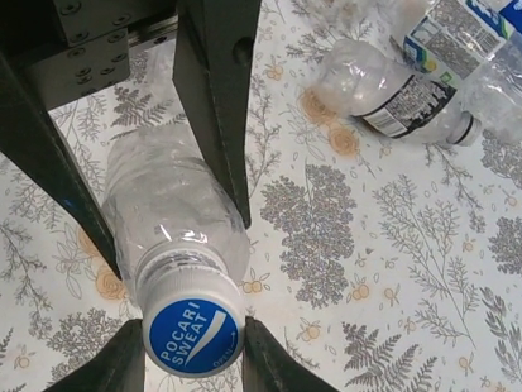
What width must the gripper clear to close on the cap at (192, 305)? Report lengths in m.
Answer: 0.028
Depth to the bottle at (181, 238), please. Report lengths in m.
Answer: 0.165
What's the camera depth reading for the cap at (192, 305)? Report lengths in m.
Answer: 0.133
